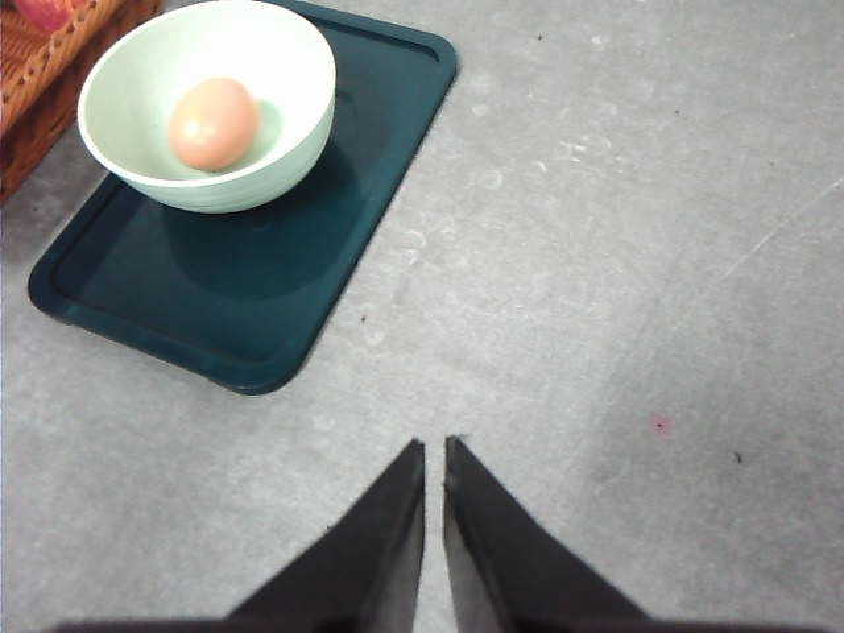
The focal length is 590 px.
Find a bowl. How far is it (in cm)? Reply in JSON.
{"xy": [261, 45], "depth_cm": 33.1}
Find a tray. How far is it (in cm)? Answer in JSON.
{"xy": [227, 296], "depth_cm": 32.4}
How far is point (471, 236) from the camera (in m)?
0.341
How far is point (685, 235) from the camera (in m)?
0.337
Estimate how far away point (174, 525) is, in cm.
27.6
